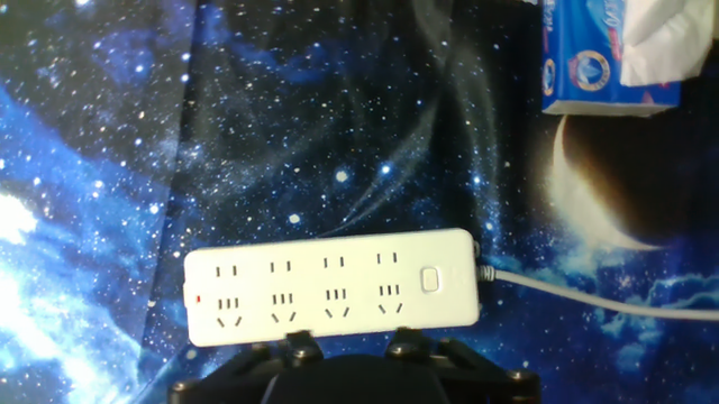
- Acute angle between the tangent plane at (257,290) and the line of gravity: 88 degrees
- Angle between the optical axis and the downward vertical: 1 degree
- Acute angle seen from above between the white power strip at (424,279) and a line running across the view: 4 degrees
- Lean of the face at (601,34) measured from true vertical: 89 degrees
